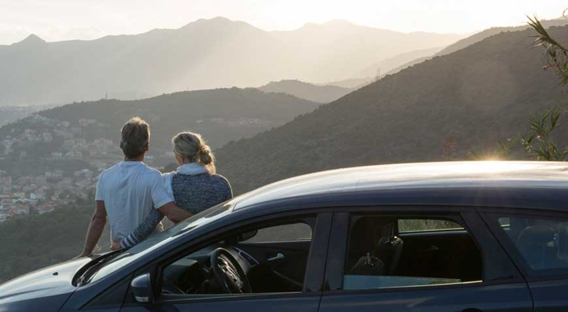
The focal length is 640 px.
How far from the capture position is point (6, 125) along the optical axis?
75.9 m

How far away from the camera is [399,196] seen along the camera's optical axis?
8.59 feet

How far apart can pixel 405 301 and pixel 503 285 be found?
0.37m

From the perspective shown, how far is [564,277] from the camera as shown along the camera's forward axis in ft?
7.77

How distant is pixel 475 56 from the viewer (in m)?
48.1

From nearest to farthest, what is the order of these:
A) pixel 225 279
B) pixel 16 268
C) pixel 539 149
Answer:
pixel 225 279 → pixel 539 149 → pixel 16 268

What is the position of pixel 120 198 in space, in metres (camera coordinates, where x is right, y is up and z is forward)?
(-1.12, -0.29, 4.41)

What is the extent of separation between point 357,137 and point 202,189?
35553 mm

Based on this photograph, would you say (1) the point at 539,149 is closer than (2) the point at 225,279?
No

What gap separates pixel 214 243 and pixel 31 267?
86.2 feet

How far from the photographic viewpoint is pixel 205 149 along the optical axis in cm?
445

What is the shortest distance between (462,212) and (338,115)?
43711 mm

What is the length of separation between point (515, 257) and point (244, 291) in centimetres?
128

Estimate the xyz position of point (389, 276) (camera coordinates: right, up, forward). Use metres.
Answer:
(0.44, -0.50, 2.68)

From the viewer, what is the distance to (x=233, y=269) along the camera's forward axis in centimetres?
317

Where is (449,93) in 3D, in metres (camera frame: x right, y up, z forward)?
(11.07, 4.18, 42.78)

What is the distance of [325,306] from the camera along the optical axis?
8.28ft

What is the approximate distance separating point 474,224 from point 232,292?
113 centimetres

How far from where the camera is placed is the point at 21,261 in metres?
27.6

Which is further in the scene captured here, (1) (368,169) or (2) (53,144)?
(2) (53,144)

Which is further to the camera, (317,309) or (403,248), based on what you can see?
(403,248)

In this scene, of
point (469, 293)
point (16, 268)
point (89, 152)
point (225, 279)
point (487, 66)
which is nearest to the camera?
point (469, 293)

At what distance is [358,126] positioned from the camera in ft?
136
